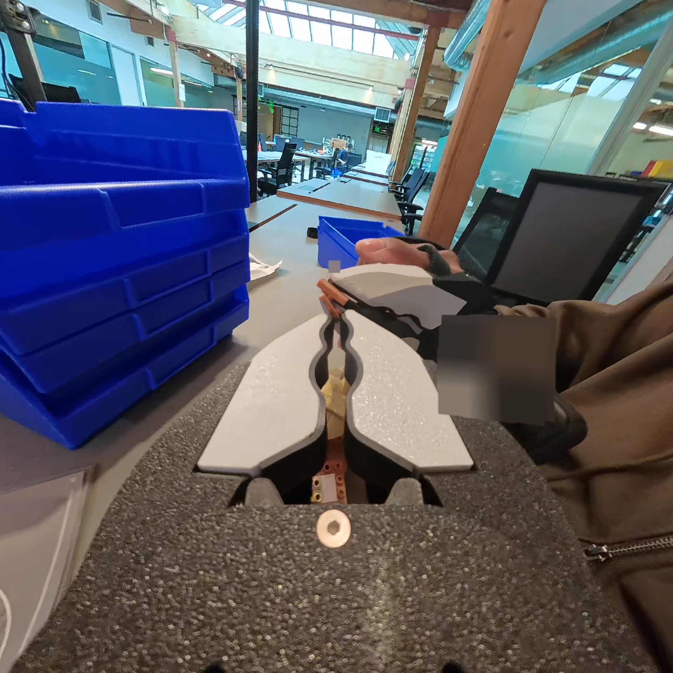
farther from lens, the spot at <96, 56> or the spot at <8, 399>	The spot at <96, 56>
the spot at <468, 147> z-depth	1365mm
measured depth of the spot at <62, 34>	4631mm
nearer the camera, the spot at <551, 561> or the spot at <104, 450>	The spot at <551, 561>
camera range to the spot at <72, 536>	166mm
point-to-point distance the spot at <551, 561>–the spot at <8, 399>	284mm
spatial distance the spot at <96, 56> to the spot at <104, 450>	8021mm
